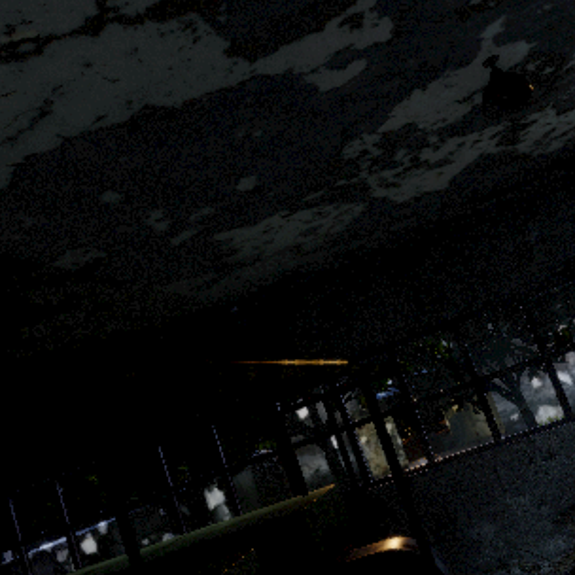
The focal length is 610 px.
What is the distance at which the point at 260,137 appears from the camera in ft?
20.2

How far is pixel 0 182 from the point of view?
5.50m

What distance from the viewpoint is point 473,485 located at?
10.6 meters

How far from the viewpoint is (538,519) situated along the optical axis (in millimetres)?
10135

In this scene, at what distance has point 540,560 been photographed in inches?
395

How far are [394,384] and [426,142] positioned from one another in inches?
334

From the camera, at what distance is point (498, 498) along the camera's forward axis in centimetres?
1040

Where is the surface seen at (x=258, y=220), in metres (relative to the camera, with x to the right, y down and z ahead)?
(-0.33, -0.84, 8.29)

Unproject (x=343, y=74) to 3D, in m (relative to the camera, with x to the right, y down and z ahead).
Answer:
(0.54, -1.85, 5.54)

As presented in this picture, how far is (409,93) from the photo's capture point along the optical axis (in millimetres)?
6249

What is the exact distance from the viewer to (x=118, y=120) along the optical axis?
16.9 ft

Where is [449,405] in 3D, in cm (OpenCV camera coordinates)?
(446, 327, 1582)

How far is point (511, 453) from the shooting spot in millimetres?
10428

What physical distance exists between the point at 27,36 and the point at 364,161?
433 cm
